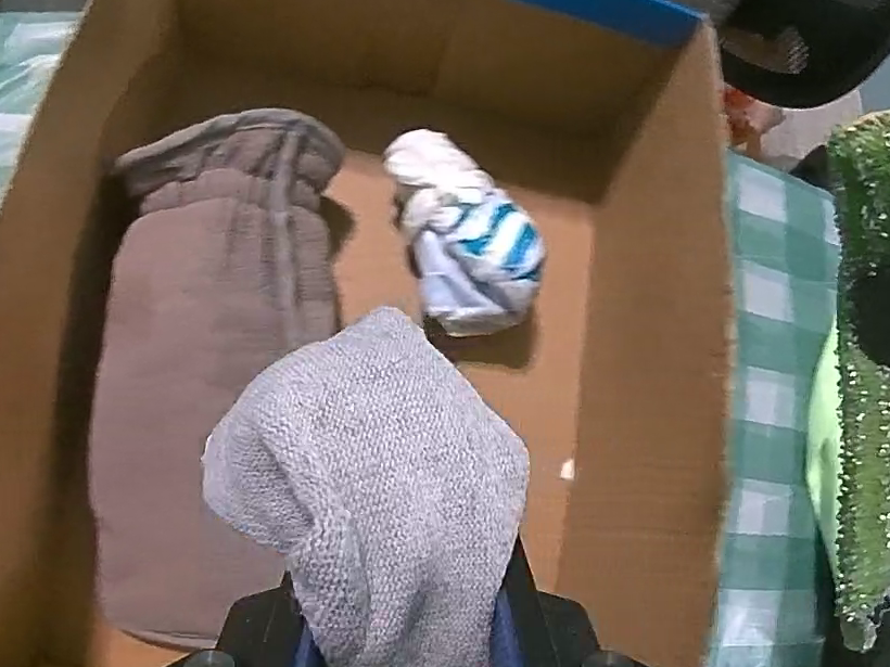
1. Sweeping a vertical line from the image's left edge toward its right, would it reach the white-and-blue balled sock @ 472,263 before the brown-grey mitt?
No
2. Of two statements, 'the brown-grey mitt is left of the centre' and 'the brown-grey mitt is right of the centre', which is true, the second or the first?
The first
